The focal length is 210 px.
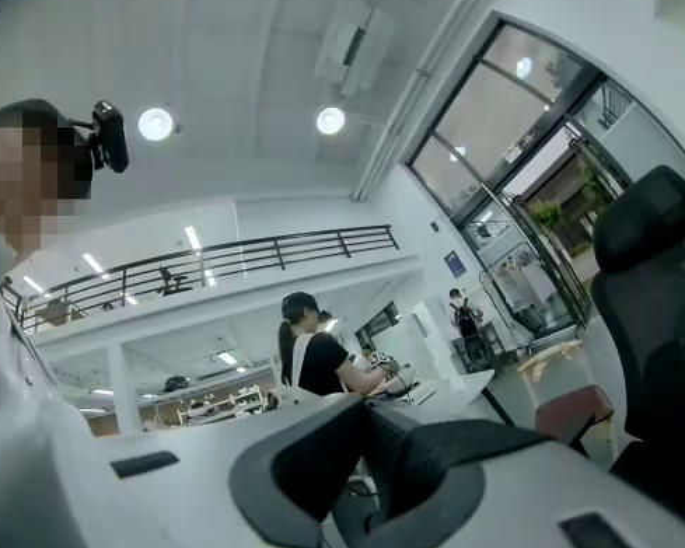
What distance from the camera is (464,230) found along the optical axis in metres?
3.63

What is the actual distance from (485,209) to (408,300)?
8.533 ft

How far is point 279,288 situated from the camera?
10.508 ft

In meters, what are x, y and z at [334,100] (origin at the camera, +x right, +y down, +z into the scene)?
(-0.242, -3.694, 3.878)

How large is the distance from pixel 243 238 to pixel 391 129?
11.562 ft

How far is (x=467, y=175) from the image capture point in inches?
131.24

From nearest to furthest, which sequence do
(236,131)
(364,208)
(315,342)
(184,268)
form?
1. (315,342)
2. (184,268)
3. (236,131)
4. (364,208)

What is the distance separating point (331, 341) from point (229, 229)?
5.62 m

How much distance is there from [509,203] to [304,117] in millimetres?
4349

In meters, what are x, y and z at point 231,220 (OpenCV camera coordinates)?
(-2.877, -1.400, 5.219)

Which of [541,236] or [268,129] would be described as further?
[268,129]

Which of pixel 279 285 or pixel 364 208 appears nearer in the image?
pixel 279 285

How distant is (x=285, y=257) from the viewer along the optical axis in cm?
370.9

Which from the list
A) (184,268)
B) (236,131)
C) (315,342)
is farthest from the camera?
(236,131)

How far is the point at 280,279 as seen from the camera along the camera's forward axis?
3.20m

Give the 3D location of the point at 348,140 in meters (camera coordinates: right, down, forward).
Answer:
(0.093, -3.312, 4.866)

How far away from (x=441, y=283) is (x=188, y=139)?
19.247ft

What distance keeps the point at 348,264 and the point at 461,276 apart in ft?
6.73

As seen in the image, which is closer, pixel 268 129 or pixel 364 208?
pixel 268 129

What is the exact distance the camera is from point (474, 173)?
3.17 m

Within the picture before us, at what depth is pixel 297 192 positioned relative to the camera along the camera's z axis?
4594 millimetres

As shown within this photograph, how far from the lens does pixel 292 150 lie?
4.68 metres

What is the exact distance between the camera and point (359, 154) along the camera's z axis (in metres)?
5.31
